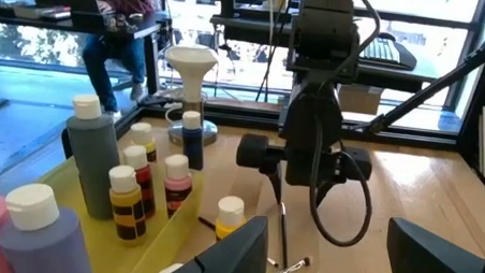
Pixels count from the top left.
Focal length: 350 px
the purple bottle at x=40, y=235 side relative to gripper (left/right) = Left.
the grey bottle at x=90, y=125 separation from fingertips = 391 millimetres.
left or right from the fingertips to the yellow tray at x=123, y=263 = Left.
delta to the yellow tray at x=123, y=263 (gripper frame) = Left by 212 millimetres / down by 185 millimetres / forward by 247 millimetres.
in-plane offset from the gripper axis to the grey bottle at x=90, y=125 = Left by 250 millimetres / down by 32 millimetres.
